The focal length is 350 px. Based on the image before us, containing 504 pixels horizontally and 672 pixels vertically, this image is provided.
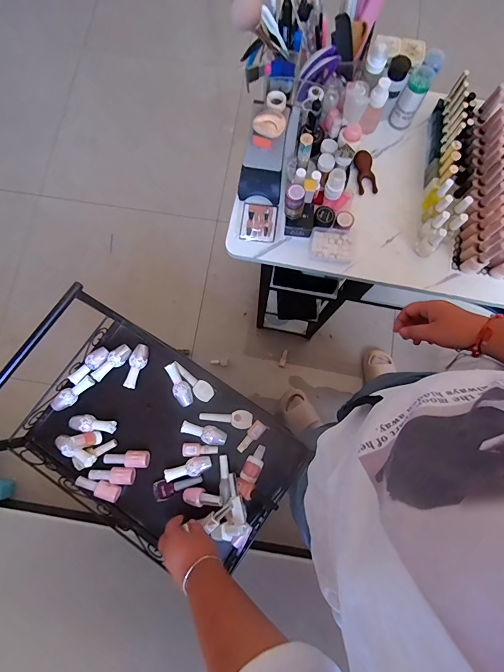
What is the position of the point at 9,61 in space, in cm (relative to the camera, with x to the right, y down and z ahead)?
(-123.9, -140.2, 178.0)

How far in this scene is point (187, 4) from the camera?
179.2cm

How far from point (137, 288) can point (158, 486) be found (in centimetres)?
89.3

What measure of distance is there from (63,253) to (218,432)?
117.0 centimetres

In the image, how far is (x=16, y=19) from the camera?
1761mm

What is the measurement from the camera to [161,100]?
2174 mm

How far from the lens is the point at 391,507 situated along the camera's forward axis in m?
0.238

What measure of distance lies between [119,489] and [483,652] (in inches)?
26.19

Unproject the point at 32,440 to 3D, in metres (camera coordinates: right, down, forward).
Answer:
(-0.447, 0.214, 0.712)

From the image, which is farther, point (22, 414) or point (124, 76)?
point (124, 76)

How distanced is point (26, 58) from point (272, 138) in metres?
2.029

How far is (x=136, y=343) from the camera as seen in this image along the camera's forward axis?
74.7cm

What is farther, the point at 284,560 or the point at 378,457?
the point at 284,560

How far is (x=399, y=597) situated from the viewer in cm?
19.9

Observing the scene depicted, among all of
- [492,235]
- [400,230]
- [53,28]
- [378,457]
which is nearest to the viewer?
[378,457]

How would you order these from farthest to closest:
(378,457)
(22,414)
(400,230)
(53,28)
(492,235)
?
(53,28) → (22,414) → (400,230) → (492,235) → (378,457)

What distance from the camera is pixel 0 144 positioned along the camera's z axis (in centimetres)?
179.2

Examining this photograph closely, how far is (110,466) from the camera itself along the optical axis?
0.682 m

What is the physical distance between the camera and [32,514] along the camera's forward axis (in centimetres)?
116.1

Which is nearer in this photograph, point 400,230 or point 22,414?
point 400,230

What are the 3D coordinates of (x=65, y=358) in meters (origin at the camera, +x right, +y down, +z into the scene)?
(-0.739, 0.091, 1.382)

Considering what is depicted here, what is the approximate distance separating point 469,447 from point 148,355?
613 millimetres

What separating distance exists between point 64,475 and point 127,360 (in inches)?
10.01
